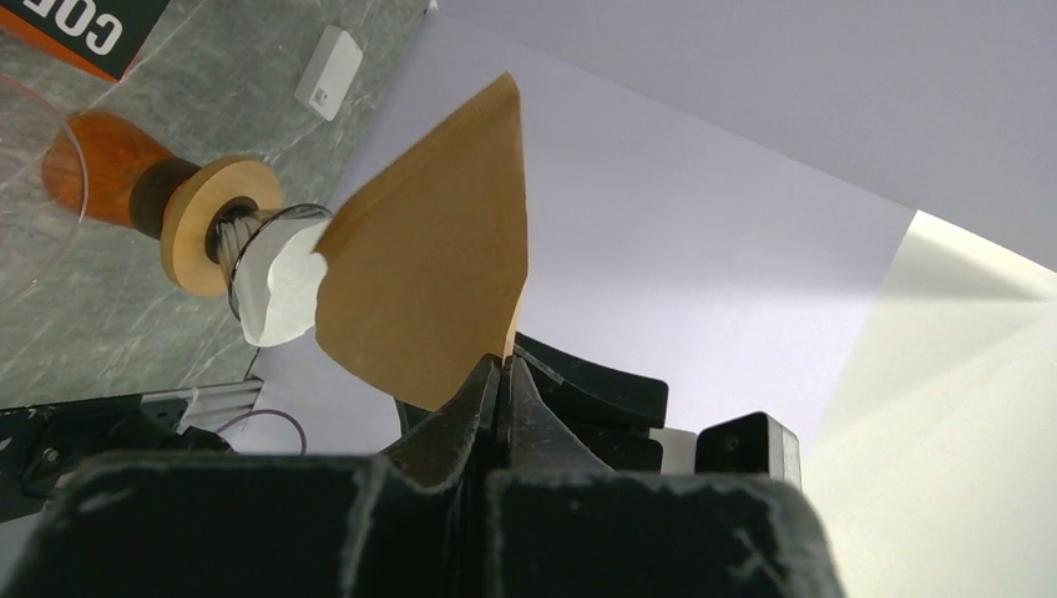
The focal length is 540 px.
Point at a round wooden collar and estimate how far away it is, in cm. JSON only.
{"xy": [232, 177], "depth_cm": 41.3}
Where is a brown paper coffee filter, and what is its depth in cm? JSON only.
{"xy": [424, 243], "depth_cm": 18.9}
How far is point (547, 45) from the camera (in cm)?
90.6
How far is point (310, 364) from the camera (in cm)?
90.7
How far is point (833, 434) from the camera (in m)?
0.856
